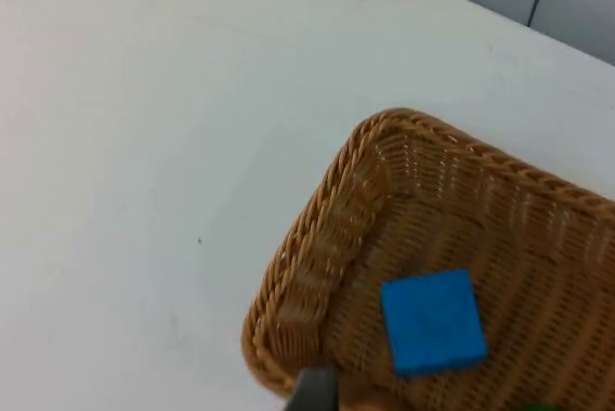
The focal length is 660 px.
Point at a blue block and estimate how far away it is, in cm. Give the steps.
Pixel: (430, 310)
Edges: (388, 331), (478, 314)
Size in the image = √((478 - 388)² + (331 - 314)²) = 92 px
Real size ≈ 5.0 cm
Distance = focal length · real size / size in the image = 660 · 5.0 / 92 = 35.9 cm
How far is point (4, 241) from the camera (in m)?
0.47
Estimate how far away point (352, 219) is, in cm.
42.4
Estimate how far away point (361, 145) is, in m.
0.40
